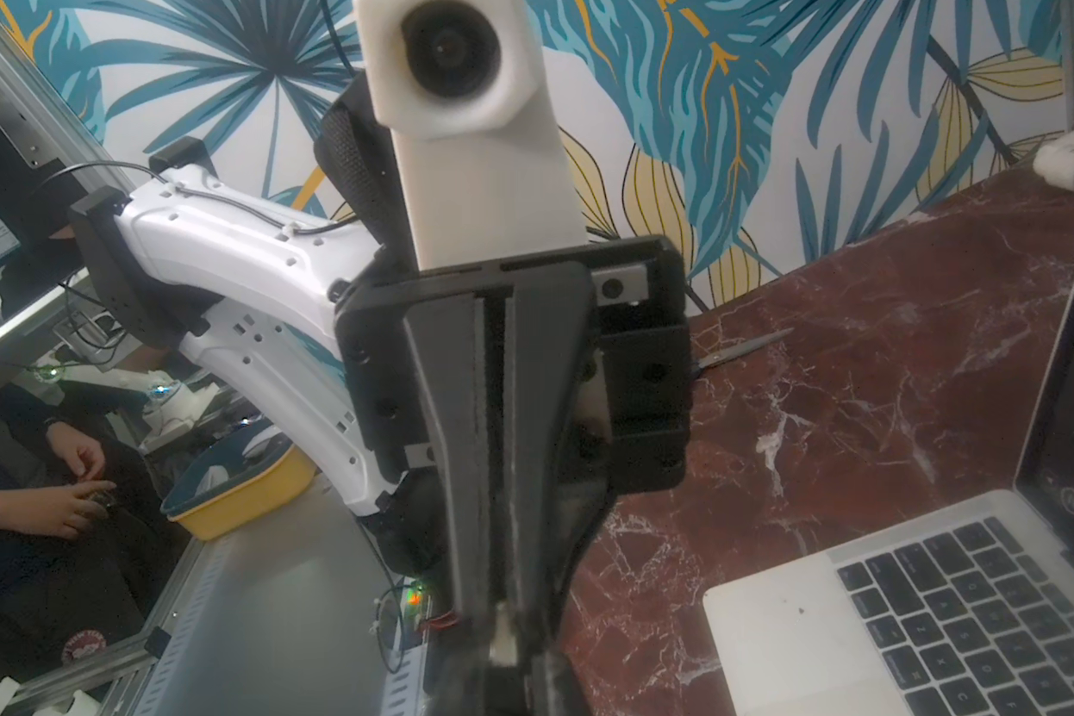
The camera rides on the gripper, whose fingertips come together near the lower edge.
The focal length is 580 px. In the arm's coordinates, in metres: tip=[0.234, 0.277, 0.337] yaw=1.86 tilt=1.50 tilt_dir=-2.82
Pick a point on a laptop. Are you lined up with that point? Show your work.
Laptop: at (1043, 681)
Going straight down, the gripper lands at: (506, 680)
Error right in the picture ≈ 0.162 m
Error up in the picture ≈ 0.126 m
Picture right, in the arm's axes = (cos(yaw), sin(yaw)) = (cos(1.86), sin(1.86)) = (-0.285, 0.958)
Picture up, in the arm's axes = (-sin(yaw), cos(yaw)) = (-0.958, -0.285)
Move = error right · picture right + error up · picture up = 0.162 · (-0.285, 0.958) + 0.126 · (-0.958, -0.285) = (-0.167, 0.119) m
Goal = tip + move = (0.234, 0.277) + (-0.167, 0.119) = (0.067, 0.396) m
Distance to move = √((-0.167)² + 0.119²) = 0.205 m
Lined up (within 0.02 m)? 0.205 ≥ 0.02, so no
